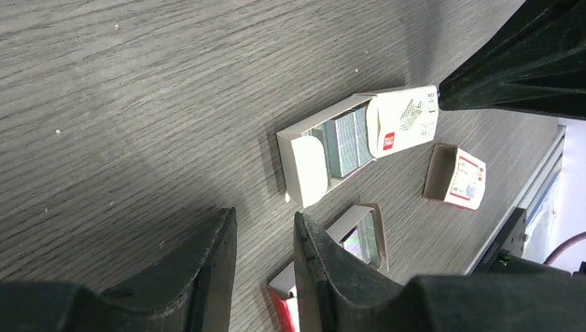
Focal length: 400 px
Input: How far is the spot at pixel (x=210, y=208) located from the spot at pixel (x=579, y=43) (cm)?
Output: 15.9 centimetres
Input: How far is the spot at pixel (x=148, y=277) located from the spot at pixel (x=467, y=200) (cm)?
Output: 26.8 centimetres
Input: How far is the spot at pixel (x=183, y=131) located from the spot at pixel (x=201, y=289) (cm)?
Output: 6.7 centimetres
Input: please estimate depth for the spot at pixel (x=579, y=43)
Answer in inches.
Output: 6.6 inches
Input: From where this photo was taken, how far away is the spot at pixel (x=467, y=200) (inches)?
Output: 11.8 inches
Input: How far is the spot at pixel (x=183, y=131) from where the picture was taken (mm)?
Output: 130 millimetres
